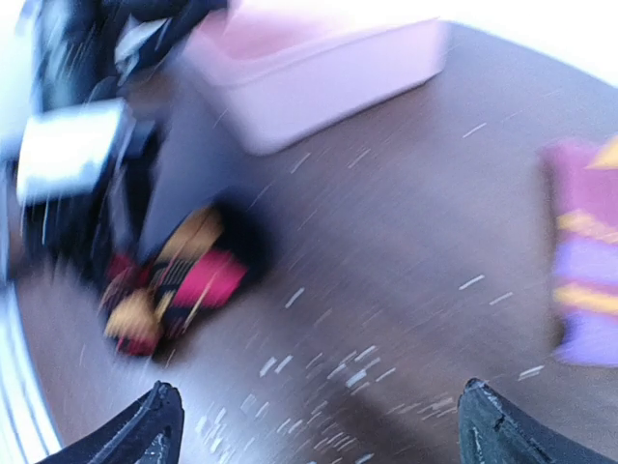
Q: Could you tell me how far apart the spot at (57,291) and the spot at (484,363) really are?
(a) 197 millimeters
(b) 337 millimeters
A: (b)
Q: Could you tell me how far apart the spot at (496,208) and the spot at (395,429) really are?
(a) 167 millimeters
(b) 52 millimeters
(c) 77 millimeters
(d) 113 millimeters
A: (a)
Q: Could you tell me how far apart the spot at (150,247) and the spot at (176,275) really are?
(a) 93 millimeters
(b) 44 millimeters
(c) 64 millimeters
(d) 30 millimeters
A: (c)
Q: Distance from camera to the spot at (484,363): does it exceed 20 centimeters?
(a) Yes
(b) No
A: (b)
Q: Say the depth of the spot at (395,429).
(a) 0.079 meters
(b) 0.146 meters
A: (b)
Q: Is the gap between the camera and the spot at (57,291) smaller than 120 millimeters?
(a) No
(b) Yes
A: (a)
